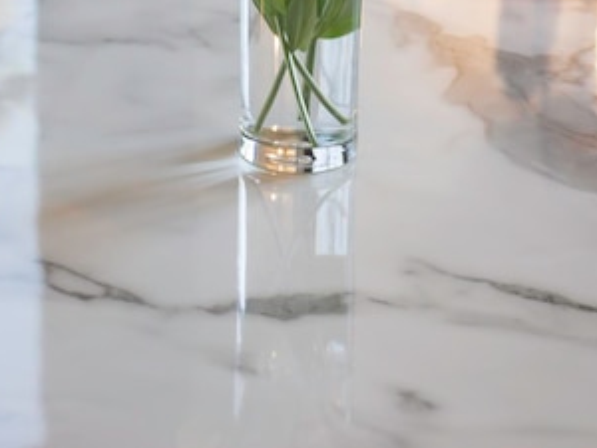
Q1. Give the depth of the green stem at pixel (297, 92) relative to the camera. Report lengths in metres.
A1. Around 1.37 metres

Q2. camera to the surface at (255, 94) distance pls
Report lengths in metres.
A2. Around 1.38 metres

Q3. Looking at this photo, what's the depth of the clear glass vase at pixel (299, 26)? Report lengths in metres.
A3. Around 1.35 metres

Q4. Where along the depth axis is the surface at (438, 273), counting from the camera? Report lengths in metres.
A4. Around 1.31 metres

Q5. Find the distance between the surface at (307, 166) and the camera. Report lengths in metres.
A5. Around 1.39 metres

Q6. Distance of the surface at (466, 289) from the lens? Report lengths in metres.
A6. Around 1.29 metres

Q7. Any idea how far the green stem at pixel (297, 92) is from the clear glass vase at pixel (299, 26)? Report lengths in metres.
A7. Around 0.04 metres

